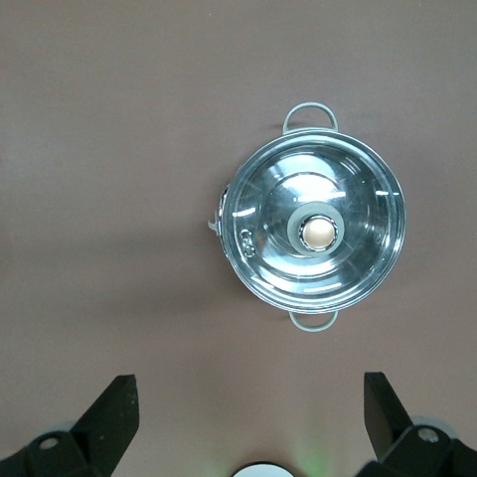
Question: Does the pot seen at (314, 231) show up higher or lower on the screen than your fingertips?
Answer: higher

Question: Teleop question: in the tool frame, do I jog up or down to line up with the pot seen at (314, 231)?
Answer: up

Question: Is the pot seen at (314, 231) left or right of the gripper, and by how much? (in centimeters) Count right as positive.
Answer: 5.8

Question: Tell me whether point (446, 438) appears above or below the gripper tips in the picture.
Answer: below

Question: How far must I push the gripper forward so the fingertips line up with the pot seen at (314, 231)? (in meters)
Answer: 0.293

